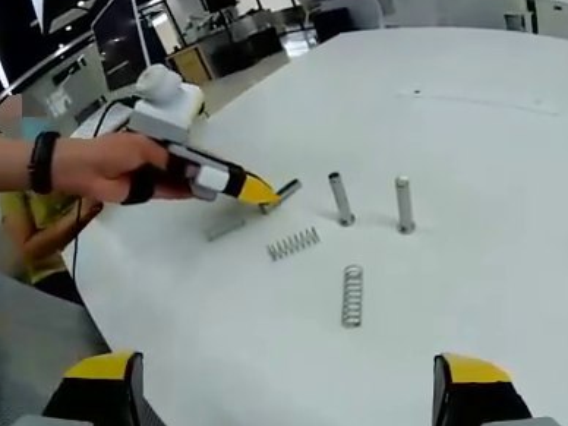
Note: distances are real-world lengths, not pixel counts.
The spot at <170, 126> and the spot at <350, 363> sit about 10.5 inches from each other.
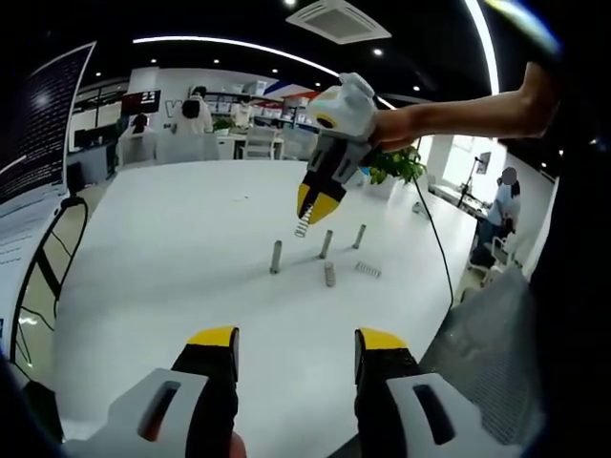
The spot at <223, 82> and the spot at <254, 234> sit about 224.5 inches from each other.
